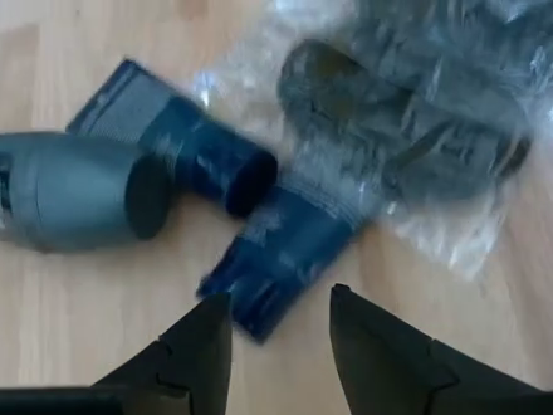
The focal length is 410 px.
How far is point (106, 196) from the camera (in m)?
0.131
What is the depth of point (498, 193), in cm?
14.4
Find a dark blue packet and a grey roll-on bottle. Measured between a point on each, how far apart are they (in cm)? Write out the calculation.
Dark blue packet: at (137, 112), depth ≈ 16.0 cm
Grey roll-on bottle: at (58, 193), depth ≈ 13.2 cm
Gap across the image ≈ 3.9 cm
Depth gap = 16.0 − 13.2 = 2.8 cm
Total distance = √(gap across the image² + depth gap²) = √(3.9² + 2.8²) = 4.8 cm
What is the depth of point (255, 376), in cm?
14.3
